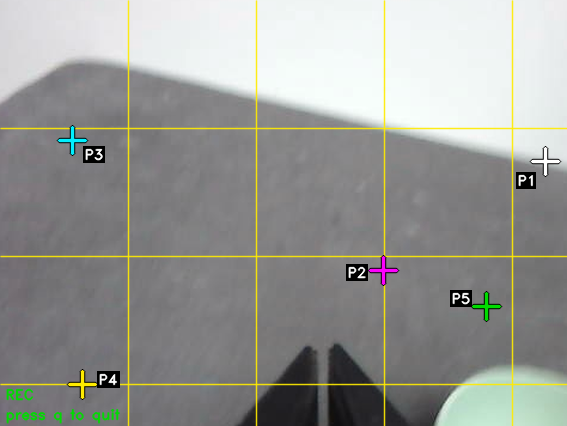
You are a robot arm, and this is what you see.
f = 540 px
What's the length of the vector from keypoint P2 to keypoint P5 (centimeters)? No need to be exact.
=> 9
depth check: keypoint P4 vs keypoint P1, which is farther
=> keypoint P1
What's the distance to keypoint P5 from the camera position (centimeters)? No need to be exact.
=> 43
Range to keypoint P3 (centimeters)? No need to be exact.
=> 54
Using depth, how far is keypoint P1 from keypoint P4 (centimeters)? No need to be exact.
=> 68
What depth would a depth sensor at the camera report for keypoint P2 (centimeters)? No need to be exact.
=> 45
